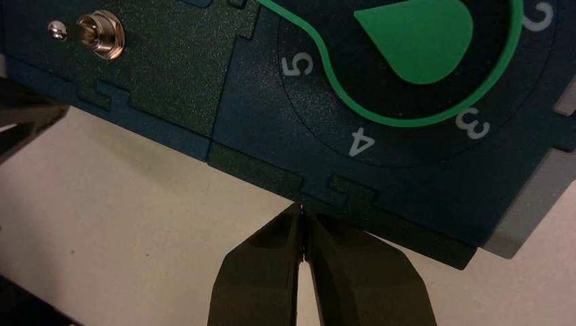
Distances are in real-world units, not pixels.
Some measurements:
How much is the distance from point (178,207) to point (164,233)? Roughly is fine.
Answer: 31 mm.
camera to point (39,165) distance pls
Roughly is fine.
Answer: 257 mm.
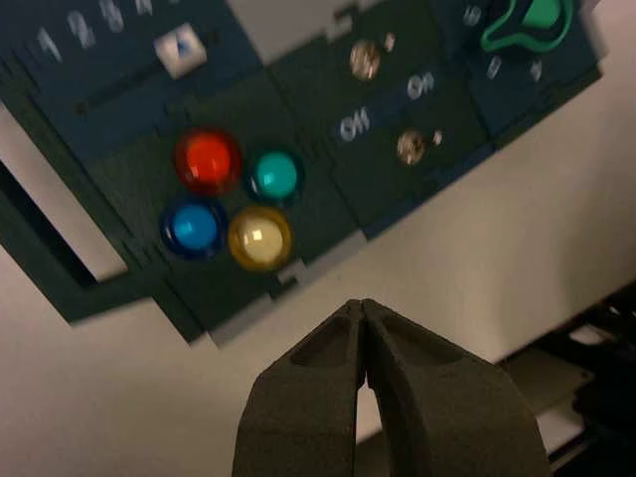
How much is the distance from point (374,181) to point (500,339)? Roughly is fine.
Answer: 229 mm.
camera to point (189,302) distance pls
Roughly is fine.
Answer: 218 mm.
